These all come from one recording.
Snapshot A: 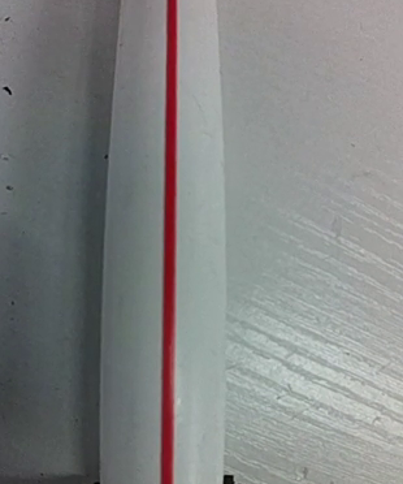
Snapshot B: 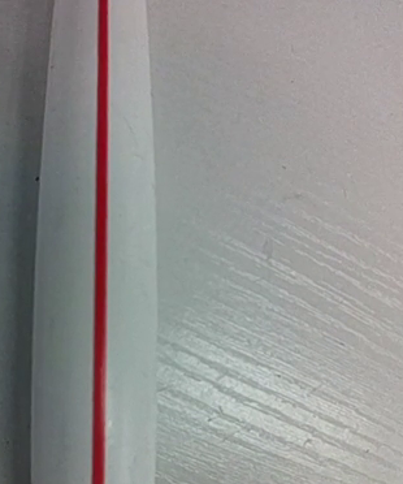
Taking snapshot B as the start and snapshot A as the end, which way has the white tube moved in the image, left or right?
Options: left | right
right
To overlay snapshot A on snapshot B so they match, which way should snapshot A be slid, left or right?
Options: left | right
left
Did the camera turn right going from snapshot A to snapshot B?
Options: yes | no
yes
